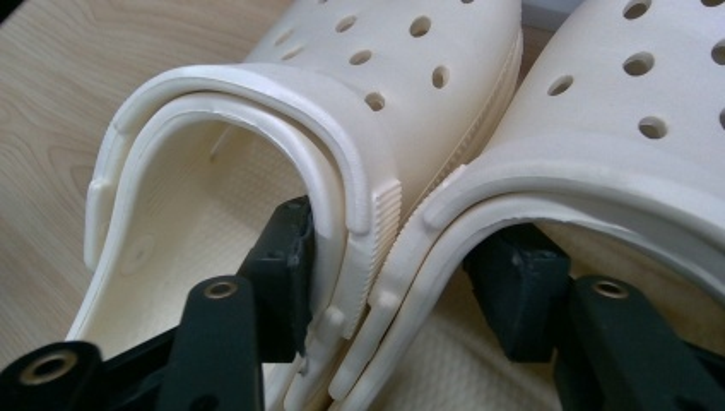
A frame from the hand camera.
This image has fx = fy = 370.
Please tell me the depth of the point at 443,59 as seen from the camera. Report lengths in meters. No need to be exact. 0.12 m
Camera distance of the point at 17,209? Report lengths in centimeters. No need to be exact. 22 cm
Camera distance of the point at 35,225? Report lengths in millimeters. 215 mm
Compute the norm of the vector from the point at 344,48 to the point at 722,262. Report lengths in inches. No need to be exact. 4 in
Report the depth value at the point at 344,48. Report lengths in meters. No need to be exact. 0.12 m
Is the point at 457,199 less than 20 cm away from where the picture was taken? yes
